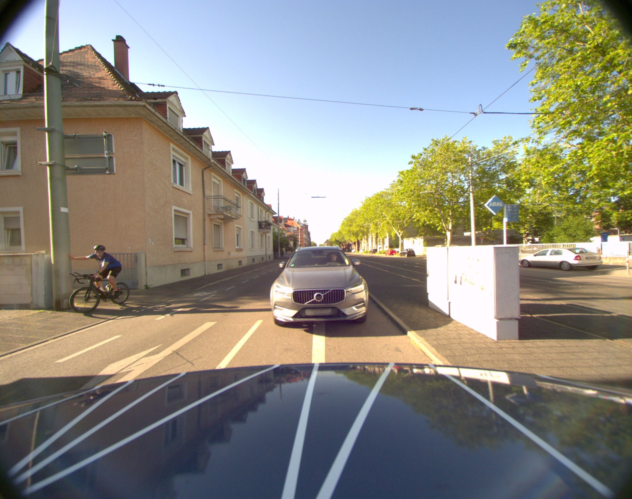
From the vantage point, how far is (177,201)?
11439 millimetres

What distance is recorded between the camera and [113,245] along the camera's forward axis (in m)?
9.24

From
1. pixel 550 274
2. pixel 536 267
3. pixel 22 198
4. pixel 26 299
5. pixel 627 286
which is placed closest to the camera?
pixel 26 299

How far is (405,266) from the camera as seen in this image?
17.2 meters

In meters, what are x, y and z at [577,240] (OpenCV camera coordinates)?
(23.72, -1.05, 20.25)

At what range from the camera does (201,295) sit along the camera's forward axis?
29.8 ft

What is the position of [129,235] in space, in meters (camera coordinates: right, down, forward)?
(-7.81, -0.71, 9.25)

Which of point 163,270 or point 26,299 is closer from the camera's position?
point 26,299

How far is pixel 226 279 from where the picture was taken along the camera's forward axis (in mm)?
13180

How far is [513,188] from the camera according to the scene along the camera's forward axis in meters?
23.9

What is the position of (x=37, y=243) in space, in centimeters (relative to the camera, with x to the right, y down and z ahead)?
(-1166, -36, 925)

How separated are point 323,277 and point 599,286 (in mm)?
10627

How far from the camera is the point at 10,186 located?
30.2 feet

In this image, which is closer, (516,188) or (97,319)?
(97,319)

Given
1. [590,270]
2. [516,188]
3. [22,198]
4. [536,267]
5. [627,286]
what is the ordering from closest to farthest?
[627,286]
[22,198]
[590,270]
[536,267]
[516,188]

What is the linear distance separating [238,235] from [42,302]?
1511 centimetres

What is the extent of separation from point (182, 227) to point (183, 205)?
3.98 feet

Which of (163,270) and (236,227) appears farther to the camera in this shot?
(236,227)

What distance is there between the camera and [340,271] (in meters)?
5.24

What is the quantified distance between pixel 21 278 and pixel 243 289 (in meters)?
6.14

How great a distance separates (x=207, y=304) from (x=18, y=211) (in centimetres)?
955

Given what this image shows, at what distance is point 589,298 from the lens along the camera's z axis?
629 centimetres

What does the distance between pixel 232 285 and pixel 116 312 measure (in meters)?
5.14
